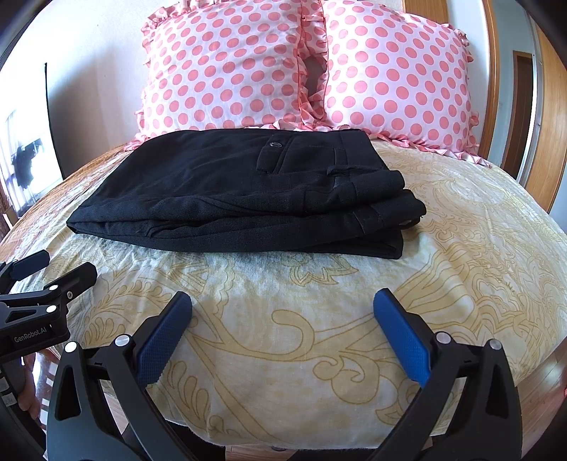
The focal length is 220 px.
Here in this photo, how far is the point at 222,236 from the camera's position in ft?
0.412

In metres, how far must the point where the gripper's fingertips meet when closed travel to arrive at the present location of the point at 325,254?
0.035

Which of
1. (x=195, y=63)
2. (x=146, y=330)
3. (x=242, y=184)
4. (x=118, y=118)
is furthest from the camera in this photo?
(x=118, y=118)

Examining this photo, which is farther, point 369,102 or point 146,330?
point 369,102

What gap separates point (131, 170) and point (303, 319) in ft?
0.845

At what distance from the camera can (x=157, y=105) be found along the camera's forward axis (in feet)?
1.303

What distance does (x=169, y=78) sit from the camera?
0.371 metres

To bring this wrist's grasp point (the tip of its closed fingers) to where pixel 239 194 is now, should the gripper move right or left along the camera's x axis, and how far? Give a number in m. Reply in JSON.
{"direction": "left", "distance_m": 0.028}

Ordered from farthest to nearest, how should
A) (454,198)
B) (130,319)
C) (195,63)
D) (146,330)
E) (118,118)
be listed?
(118,118)
(195,63)
(454,198)
(130,319)
(146,330)

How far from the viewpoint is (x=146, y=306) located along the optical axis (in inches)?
4.06

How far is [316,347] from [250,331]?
0.033 meters

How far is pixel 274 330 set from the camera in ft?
0.318

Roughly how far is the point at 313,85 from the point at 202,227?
0.491m

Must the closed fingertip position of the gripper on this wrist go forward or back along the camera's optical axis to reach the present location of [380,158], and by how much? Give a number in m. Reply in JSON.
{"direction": "forward", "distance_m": 0.068}

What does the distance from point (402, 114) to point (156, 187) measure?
17.47 inches

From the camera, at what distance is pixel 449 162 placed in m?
0.318

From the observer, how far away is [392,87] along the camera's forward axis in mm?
324

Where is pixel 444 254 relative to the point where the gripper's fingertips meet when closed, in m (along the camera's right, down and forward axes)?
(0.118, -0.019, 0.000)

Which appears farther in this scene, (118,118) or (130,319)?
(118,118)

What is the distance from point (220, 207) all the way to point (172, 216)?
3.5cm

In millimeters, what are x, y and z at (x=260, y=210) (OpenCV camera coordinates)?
(-13, -12, 125)

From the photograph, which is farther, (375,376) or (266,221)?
(266,221)

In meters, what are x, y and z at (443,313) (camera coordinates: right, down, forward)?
(0.090, 0.047, 0.092)

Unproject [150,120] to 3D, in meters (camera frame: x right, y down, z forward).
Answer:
(-0.336, -0.277, 0.421)

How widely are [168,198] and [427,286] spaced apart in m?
0.179

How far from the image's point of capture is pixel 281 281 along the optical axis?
12.2cm

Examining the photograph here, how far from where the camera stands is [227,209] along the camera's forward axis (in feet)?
0.408
